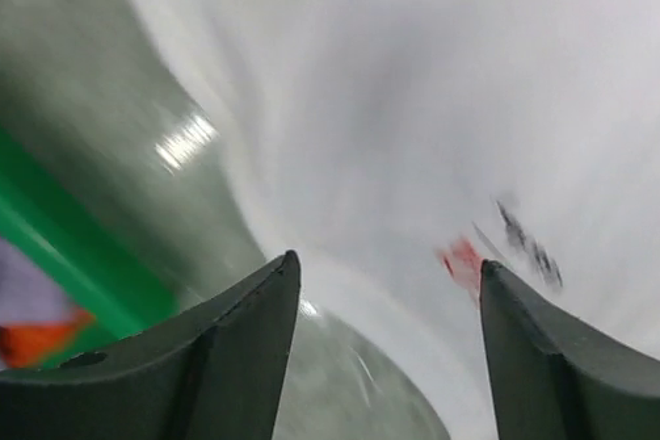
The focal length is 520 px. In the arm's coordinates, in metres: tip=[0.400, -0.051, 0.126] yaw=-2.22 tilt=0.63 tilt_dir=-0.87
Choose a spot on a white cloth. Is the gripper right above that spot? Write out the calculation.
White cloth: at (596, 59)
Spot straight below the gripper: (362, 181)
Offset right in the image ~ 0.121 m
Offset up in the image ~ 0.062 m
Image right, in the arm's axes = (cos(yaw), sin(yaw)) = (cos(-2.22), sin(-2.22)) = (-0.605, -0.797)
Image up, in the arm's axes = (-sin(yaw), cos(yaw)) = (0.797, -0.605)
Move = offset right * image right + offset up * image up = 0.121 * (-0.605, -0.797) + 0.062 * (0.797, -0.605) = (-0.024, -0.134) m
Target = tip + move = (0.400, -0.051) + (-0.024, -0.134) = (0.376, -0.185) m
Distance to move = sqrt((-0.024)**2 + (-0.134)**2) = 0.136 m
Lined up (within 0.02 m)? 0.136 >= 0.02, so no
